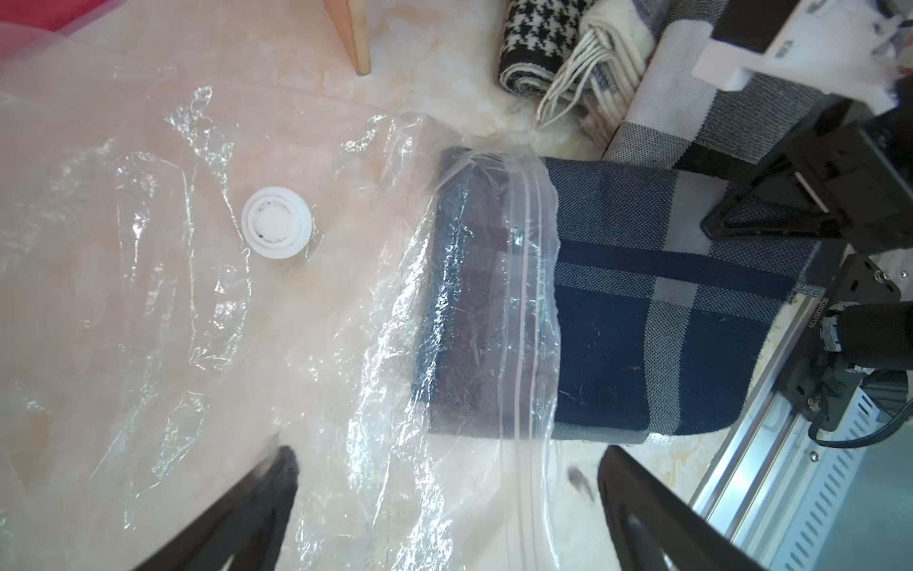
Along the gripper's own axes, the valve cap is offset from the fingertips by 15 centimetres to the left, 0 centimetres up and 20 centimetres forward.
The side offset from the fingertips to the zip strip works out to 5 centimetres to the right.
Only counting the approach direction, the zip strip is forward of the fingertip plane by 10 centimetres.
